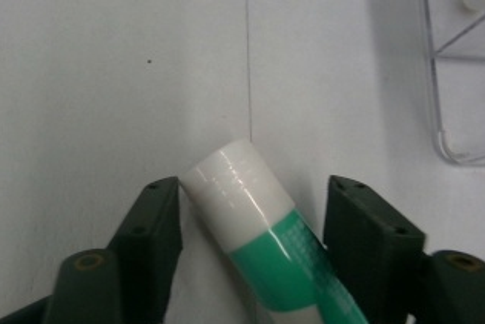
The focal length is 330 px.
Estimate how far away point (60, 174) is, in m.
0.112
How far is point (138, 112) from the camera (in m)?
0.117
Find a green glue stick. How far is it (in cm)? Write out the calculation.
Location: (243, 203)
Opposite edges: (257, 294), (323, 249)
Size in the image = sqrt((323 - 257)^2 + (294 - 249)^2) = 80 px
Physical size: about 2.3 cm
Distance = focal length * physical size / size in the image = 330 * 2.3 / 80 = 9.5 cm
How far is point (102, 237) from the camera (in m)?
0.111
